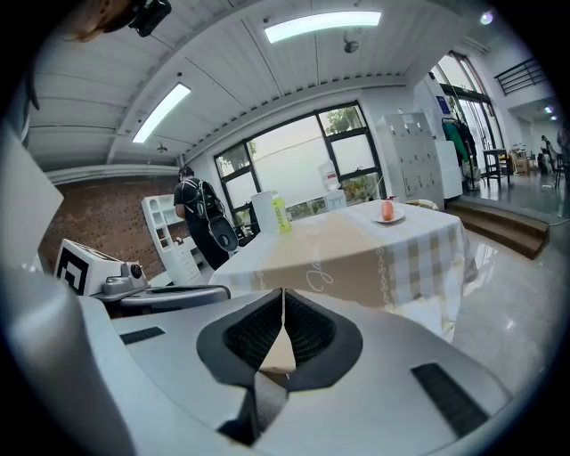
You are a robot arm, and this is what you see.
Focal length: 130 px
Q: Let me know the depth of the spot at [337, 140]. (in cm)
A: 240.6 centimetres
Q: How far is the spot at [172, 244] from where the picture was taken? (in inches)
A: 91.8 inches
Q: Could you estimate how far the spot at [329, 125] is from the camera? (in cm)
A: 235.1 centimetres
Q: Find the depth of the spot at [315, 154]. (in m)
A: 2.586 metres
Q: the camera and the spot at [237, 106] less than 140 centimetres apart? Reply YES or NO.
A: NO
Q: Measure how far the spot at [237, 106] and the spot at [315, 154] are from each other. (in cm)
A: 183.0 centimetres
